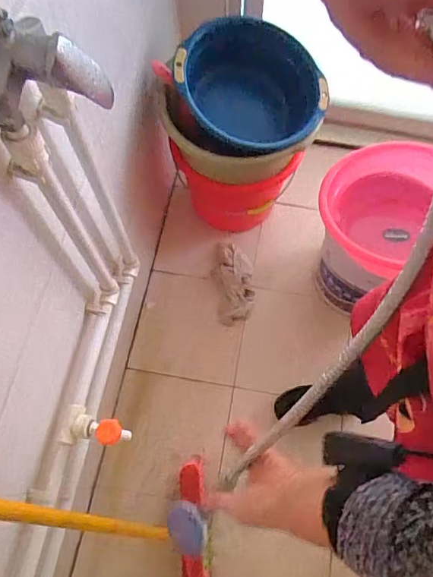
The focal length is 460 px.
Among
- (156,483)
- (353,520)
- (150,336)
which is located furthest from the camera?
(150,336)

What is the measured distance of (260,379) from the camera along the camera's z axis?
51.05 inches

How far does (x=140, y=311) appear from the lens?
134.7 centimetres

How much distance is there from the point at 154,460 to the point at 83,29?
127.1 centimetres

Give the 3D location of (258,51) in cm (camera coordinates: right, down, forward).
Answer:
(9.8, -54.5, 105.1)

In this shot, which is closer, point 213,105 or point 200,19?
point 213,105

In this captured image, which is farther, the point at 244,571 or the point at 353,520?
the point at 244,571

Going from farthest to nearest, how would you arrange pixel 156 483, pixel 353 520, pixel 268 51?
pixel 156 483 → pixel 268 51 → pixel 353 520

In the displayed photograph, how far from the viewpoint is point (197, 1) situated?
1.21 metres

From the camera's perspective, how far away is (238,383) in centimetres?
129.5

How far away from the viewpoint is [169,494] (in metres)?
1.20

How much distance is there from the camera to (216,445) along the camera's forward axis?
4.035 feet

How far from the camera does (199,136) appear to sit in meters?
1.04

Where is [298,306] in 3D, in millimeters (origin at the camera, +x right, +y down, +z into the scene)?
(241, 52, 1350)

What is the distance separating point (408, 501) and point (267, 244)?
112.8 cm

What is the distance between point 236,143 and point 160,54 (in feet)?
2.27

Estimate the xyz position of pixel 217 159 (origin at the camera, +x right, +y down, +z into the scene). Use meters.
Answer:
(0.004, -0.295, 1.054)

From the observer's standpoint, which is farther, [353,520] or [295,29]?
[295,29]

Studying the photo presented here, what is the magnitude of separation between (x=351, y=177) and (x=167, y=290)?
0.61 m

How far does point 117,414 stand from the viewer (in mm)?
1223

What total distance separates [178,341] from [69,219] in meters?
0.69

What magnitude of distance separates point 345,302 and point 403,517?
95.3cm

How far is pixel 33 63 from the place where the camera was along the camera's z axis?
1.530ft
